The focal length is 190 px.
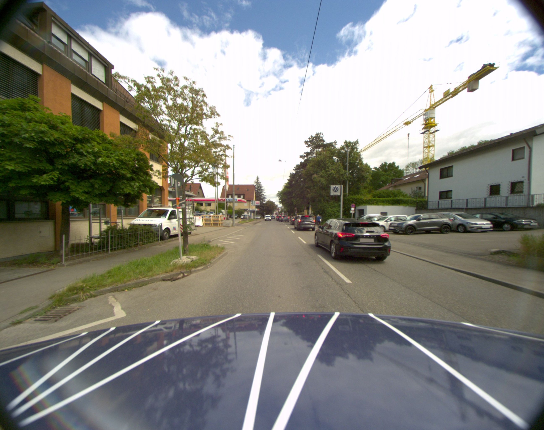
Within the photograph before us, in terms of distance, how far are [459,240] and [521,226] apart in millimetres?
7101

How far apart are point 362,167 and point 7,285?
31828 mm

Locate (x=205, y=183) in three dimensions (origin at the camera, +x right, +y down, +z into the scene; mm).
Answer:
(-2494, -1236, 7080)

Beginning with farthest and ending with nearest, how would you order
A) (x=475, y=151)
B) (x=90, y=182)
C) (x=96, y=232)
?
(x=475, y=151), (x=96, y=232), (x=90, y=182)

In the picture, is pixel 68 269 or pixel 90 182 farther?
pixel 90 182

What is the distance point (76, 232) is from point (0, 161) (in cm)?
530

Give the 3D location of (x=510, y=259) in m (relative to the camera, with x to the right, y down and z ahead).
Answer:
(8.10, 1.44, 6.52)

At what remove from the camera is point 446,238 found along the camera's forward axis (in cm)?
1182

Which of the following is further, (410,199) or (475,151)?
(410,199)

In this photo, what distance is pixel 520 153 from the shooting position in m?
16.2

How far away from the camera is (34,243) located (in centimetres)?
694

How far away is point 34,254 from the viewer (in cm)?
694

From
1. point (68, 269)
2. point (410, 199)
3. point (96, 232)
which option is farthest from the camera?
point (410, 199)

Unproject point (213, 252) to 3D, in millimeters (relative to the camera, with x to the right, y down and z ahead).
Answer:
(-2402, 1423, 7673)

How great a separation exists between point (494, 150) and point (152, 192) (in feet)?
92.3

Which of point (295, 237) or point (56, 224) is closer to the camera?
point (56, 224)

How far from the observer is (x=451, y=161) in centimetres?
2240

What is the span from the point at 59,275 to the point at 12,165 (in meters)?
2.84

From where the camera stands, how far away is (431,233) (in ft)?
49.8

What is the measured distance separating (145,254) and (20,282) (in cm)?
339

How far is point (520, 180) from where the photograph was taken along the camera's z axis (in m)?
16.1

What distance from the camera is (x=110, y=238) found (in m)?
7.11

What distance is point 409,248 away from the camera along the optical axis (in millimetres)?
9176
